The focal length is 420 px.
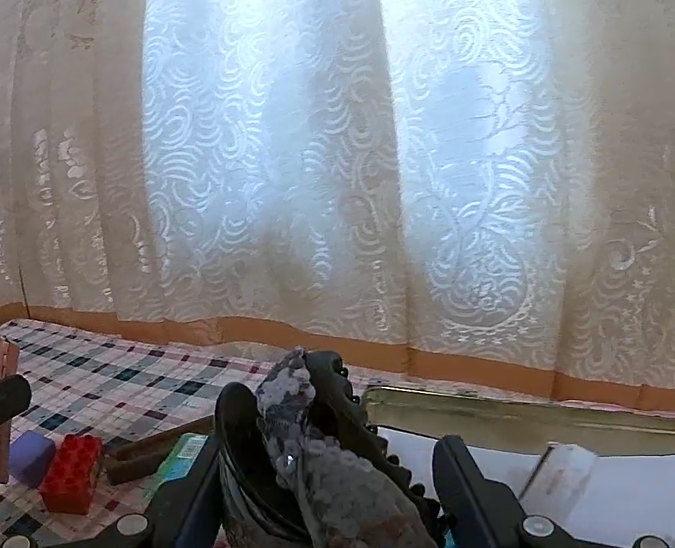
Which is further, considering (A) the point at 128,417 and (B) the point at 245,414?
(A) the point at 128,417

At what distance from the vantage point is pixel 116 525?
0.063 metres

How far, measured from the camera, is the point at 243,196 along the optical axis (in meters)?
0.440

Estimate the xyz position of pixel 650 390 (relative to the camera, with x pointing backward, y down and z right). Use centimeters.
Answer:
(-32.8, 10.6, 32.2)

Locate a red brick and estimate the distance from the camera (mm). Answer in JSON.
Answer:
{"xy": [72, 471], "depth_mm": 210}

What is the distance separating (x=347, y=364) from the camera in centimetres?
41.8

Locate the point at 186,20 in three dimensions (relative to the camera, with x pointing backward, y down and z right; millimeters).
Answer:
(-366, -277, -156)

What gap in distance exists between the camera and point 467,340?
0.380 metres

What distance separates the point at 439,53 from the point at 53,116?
473mm

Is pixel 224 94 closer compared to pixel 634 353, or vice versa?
pixel 634 353

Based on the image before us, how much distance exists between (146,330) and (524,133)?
1.516 ft

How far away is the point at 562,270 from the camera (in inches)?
13.12

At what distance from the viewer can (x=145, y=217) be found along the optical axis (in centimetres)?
42.8

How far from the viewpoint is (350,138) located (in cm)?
34.5

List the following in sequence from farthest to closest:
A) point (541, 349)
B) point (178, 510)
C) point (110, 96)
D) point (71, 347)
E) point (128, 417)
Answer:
point (71, 347) > point (110, 96) > point (541, 349) > point (128, 417) > point (178, 510)

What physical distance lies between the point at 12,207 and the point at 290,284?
0.473 m

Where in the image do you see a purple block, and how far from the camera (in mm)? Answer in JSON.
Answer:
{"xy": [30, 456], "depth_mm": 215}

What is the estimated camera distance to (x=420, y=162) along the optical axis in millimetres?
354

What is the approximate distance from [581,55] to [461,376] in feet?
1.091
